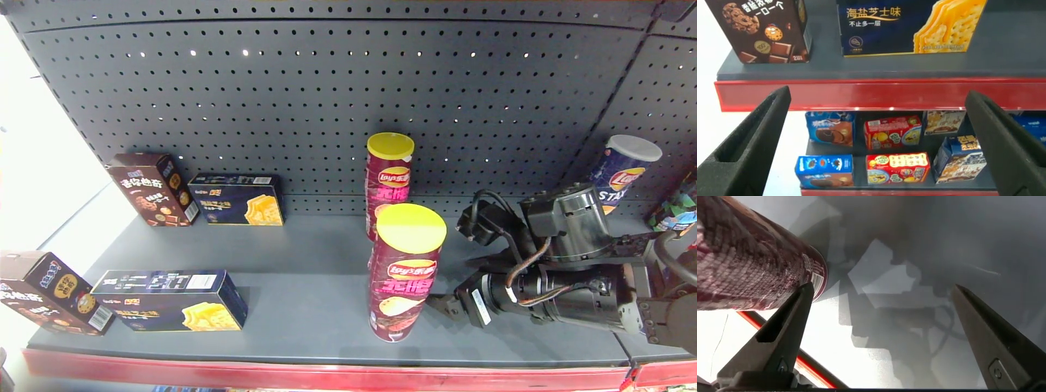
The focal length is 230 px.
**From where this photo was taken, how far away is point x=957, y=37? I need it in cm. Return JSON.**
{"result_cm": 26.2}

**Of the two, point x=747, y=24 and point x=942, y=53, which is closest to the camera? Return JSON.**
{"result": "point x=747, y=24"}

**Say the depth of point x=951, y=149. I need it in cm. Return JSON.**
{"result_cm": 47.0}

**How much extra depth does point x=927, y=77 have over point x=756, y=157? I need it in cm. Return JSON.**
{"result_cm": 17.8}

